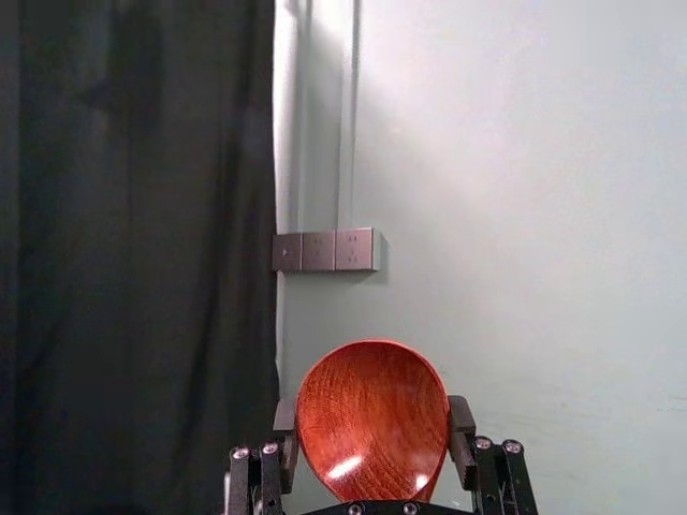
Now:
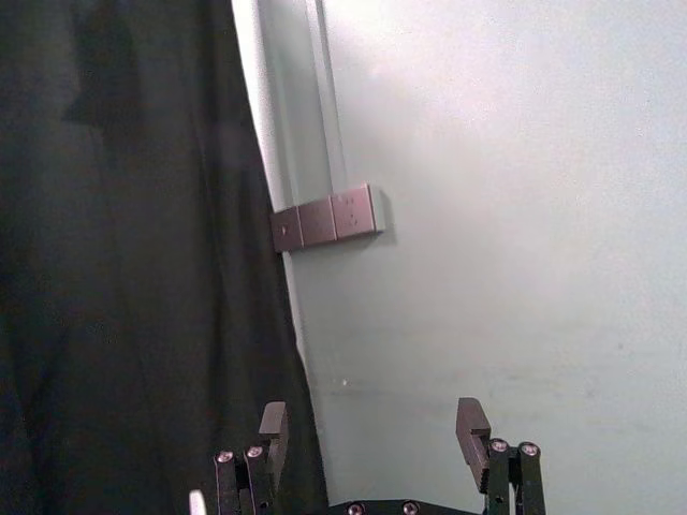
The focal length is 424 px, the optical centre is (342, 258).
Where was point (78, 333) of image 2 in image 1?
[80, 316]
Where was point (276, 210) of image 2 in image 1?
[279, 233]
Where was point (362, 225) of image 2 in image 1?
[360, 263]
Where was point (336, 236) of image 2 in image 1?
[334, 268]
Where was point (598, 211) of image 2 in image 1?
[564, 291]
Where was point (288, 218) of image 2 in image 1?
[290, 241]
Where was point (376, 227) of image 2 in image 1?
[372, 267]
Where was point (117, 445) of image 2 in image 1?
[94, 430]
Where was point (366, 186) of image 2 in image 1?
[371, 228]
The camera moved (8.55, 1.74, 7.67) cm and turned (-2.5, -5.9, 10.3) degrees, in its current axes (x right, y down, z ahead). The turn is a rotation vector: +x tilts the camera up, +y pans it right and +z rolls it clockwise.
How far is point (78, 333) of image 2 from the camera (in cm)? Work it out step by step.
In image 1: (80, 316)
Lens distortion: small
Corrected for the turn = (80, 316) rotated by (2.5, 5.9, -10.3) degrees = (150, 334)
Parallax in x = 150 - 78 = 72 px
Pixels from centre = 150 - 342 = -192 px
Depth = (focal length · move right - pixels from centre · move ahead) / parallax = (424 · 8.55 - (-192) · 7.67) / 72 = (3625.2 - (-1472.64)) / 72 = 5097.84 / 72 = 70.8 cm
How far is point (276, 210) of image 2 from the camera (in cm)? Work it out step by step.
In image 1: (279, 233)
Lens distortion: small
Corrected for the turn = (279, 233) rotated by (2.5, 5.9, -10.3) degrees = (318, 223)
Parallax in x = 318 - 276 = 42 px
Pixels from centre = 318 - 342 = -24 px
Depth = (focal length · move right - pixels from centre · move ahead) / parallax = (424 · 8.55 - (-24) · 7.67) / 42 = (3625.2 - (-184.08)) / 42 = 3809.28 / 42 = 90.7 cm
